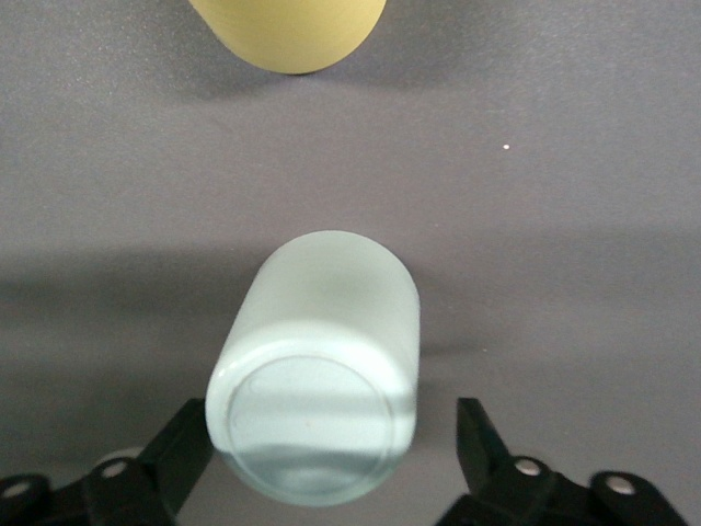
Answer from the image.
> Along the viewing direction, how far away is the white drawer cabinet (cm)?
I can't find the white drawer cabinet in this picture.
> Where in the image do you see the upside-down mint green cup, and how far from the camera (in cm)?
x=323, y=361, 10.6 cm
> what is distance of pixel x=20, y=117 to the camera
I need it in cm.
It's roughly 17.3 cm from the lens.
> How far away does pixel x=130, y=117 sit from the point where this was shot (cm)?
The camera is 17.3 cm from pixel x=130, y=117.
